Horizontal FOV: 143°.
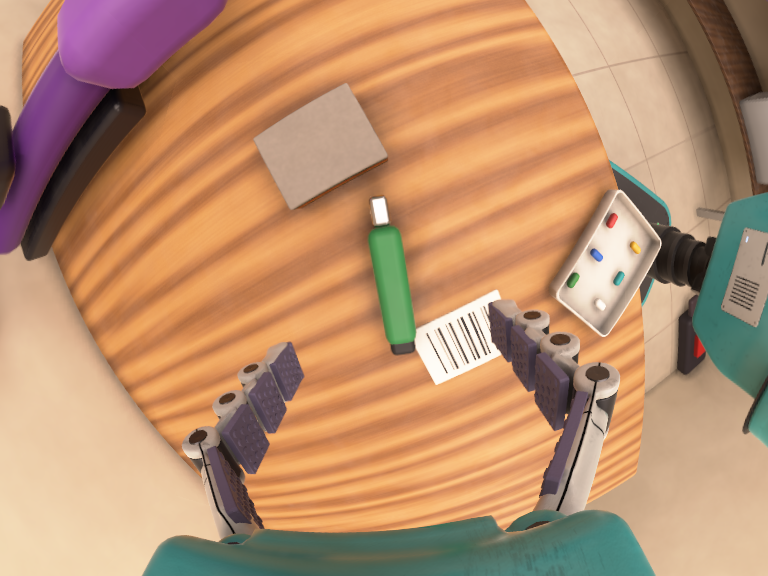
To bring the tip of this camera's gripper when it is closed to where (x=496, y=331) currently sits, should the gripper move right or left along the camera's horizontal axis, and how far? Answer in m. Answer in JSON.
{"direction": "right", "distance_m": 0.049}

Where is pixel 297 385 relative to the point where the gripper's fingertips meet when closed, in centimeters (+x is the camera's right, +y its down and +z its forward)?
(-4.8, 2.0, 0.1)

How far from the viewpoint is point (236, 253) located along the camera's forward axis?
315mm

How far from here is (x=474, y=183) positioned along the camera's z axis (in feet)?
0.946

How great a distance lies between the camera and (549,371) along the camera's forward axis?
3.30 inches

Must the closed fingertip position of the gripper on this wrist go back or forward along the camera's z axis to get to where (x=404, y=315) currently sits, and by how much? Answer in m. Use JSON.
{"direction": "forward", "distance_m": 0.148}

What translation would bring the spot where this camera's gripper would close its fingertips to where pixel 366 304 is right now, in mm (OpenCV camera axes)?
(-22, -12, 182)

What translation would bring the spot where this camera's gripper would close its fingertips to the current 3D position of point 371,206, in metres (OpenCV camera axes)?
(-0.015, -0.105, 0.128)

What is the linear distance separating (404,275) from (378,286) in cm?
2.7

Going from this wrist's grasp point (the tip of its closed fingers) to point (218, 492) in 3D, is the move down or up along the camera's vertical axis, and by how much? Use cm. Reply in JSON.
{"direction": "down", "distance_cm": 2.5}

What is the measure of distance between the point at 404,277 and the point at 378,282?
2.5cm

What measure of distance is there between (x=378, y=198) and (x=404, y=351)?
0.153m

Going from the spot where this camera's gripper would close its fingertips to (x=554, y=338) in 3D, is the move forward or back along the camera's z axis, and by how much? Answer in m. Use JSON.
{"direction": "back", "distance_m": 0.050}

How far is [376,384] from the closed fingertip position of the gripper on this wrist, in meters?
0.229

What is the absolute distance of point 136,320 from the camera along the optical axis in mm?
345

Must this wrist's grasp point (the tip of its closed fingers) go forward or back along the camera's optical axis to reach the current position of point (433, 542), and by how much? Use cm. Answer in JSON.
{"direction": "back", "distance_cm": 11.2}

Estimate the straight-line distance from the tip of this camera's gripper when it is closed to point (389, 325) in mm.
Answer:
152

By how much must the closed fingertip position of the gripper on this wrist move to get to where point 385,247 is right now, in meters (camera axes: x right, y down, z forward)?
(-0.002, -0.067, 0.131)

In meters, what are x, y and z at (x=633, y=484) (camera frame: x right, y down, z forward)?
(1.202, 0.946, 0.909)

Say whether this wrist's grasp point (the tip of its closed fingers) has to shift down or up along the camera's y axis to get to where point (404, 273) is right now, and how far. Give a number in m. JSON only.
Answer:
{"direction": "up", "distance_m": 0.043}
